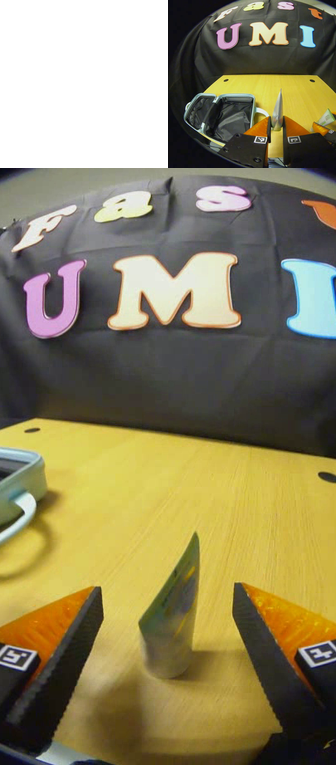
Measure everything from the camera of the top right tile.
Prompt: How far is the spot at 286,91 from where the picture was taken?
Response: Around 46.8 centimeters.

Prompt: Okay, the spot at 335,80 versus the light blue suitcase at 234,96: which one's closer to the camera?
Response: The light blue suitcase at 234,96 is closest.

Prompt: Tell me the distance between the camera and the spot at 308,86.
Response: Depth: 45.7 centimeters.

